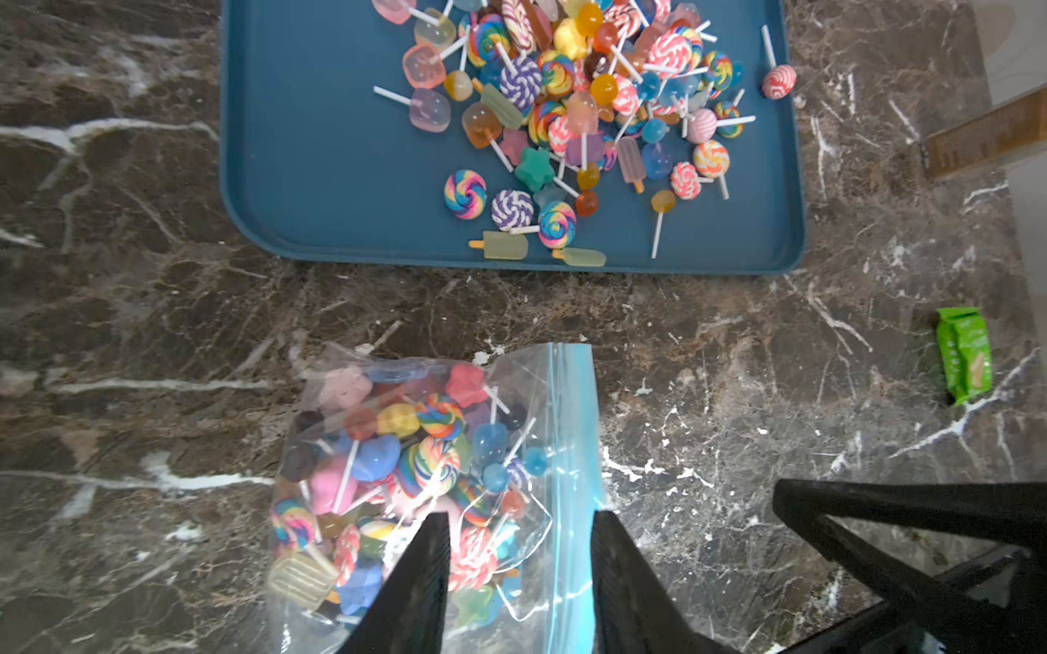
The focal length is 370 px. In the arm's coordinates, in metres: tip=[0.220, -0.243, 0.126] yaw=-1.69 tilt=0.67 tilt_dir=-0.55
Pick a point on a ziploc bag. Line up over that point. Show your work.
Ziploc bag: at (429, 471)
Going straight down, the gripper lands at: (457, 459)
Gap right in the image ≈ -0.014 m
Gap up in the image ≈ -0.004 m
Image right, in the arm's axes = (cos(yaw), sin(yaw)) = (cos(-1.69), sin(-1.69)) = (-0.119, -0.993)
Image up, in the arm's axes = (-sin(yaw), cos(yaw)) = (0.993, -0.119)
Move = gap right × image right + gap up × image up = -0.014 × (-0.119, -0.993) + (-0.004) × (0.993, -0.119) = (-0.002, 0.014) m
Target = tip + move = (0.220, -0.243) + (-0.002, 0.014) = (0.218, -0.229) m
Distance to move = √((-0.002)² + 0.014²) = 0.014 m
Already lined up (within 0.02 m)? 0.014 < 0.02, so yes
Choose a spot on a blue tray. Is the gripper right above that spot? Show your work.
Blue tray: at (312, 169)
Going straight down, the gripper lands at: (457, 459)
Gap right in the image ≈ -0.076 m
Gap up in the image ≈ 0.139 m
Image right, in the arm's axes = (cos(yaw), sin(yaw)) = (cos(-1.69), sin(-1.69)) = (-0.119, -0.993)
Image up, in the arm's axes = (-sin(yaw), cos(yaw)) = (0.993, -0.119)
Move = gap right × image right + gap up × image up = -0.076 × (-0.119, -0.993) + 0.139 × (0.993, -0.119) = (0.147, 0.059) m
Target = tip + move = (0.220, -0.243) + (0.147, 0.059) = (0.367, -0.184) m
Distance to move = √(0.147² + 0.059²) = 0.158 m
Lined up (within 0.02 m)? 0.158 ≥ 0.02, so no
